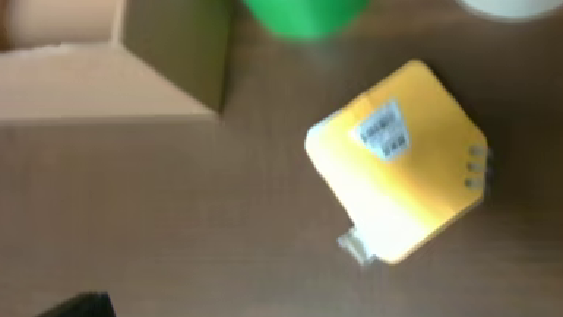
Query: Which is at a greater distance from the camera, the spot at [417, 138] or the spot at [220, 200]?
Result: Of the spot at [417, 138] and the spot at [220, 200], the more distant from the viewpoint is the spot at [220, 200].
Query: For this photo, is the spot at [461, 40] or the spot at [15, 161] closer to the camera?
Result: Comparing the spot at [461, 40] with the spot at [15, 161], the nearer to the camera is the spot at [461, 40].
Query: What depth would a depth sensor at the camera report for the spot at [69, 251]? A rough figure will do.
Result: The image puts the spot at [69, 251] at a depth of 31 cm.
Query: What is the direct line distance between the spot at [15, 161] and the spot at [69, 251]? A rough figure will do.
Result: The spot at [15, 161] and the spot at [69, 251] sit about 8 cm from each other.
